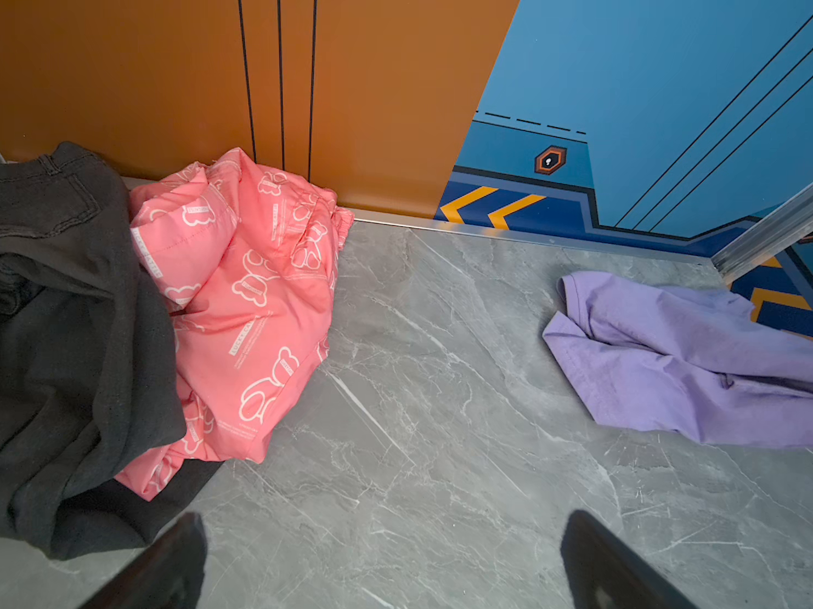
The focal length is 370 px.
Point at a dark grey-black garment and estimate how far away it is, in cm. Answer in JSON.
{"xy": [26, 396], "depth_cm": 26.9}
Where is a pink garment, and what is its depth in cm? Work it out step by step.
Position in the image: (238, 231)
Edge pixels: (229, 458), (244, 153)
Size in pixels = √((244 − 229)² + (458 − 153)²) = 305 px
Real size ≈ 33.5 cm
Depth = focal length × real size / size in pixels = 370 × 33.5 / 305 = 40.6 cm
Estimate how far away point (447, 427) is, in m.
0.420
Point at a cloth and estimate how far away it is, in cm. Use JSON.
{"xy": [666, 357], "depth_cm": 46.9}
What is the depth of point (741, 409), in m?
0.448
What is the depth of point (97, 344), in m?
0.303
